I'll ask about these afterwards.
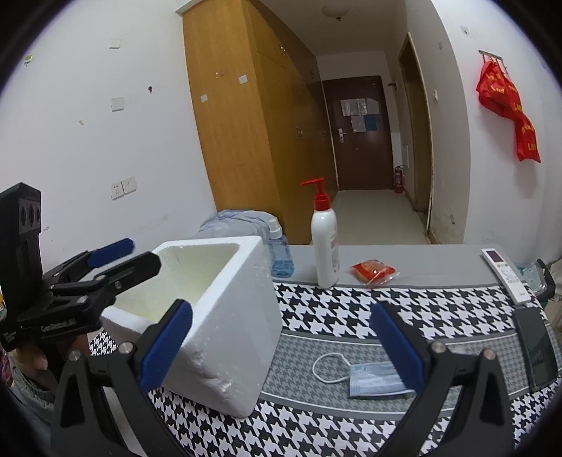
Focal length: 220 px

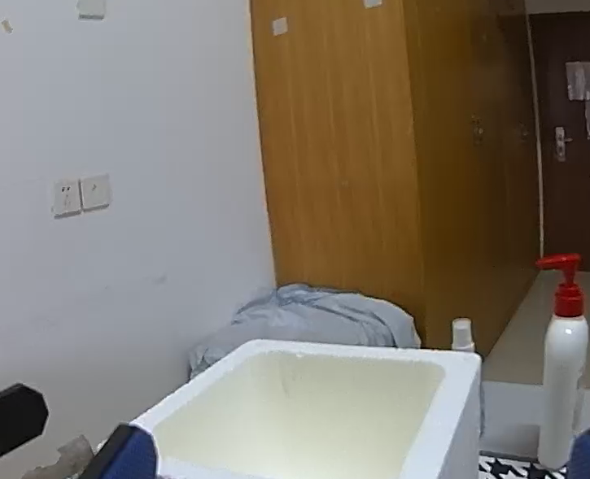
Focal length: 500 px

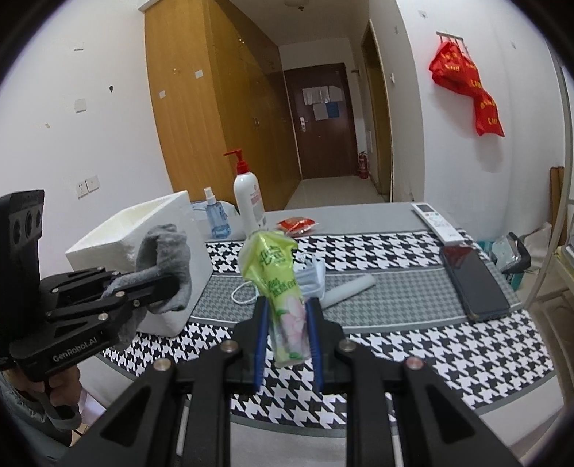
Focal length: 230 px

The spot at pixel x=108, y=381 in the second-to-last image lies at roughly 50 inches from the camera.
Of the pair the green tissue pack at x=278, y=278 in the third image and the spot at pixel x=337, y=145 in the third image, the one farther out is the spot at pixel x=337, y=145 in the third image.
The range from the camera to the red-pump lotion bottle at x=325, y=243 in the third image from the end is 14 inches.
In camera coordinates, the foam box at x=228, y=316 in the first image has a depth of 7 inches.
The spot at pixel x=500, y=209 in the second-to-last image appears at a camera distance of 94 inches.
